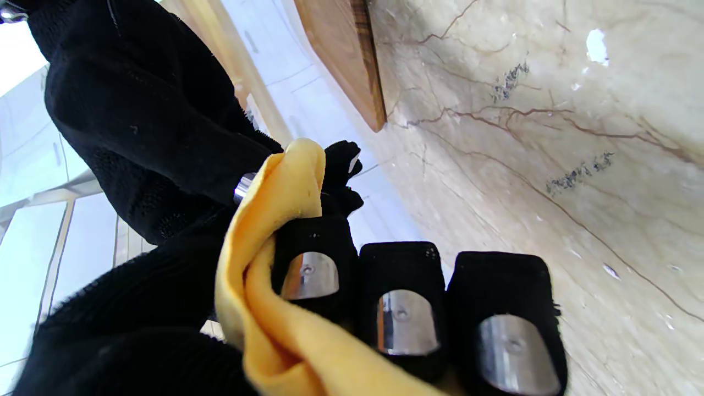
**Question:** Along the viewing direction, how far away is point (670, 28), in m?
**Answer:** About 0.079 meters from the camera.

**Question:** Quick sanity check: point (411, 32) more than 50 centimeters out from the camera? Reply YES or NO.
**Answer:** NO

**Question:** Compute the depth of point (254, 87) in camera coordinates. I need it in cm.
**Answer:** Somewhere near 73.7 centimeters.

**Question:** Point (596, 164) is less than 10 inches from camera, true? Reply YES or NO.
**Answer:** YES

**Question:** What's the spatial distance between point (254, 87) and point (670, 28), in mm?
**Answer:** Straight line: 767 millimeters.

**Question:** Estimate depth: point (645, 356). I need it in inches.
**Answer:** 5.7 inches.

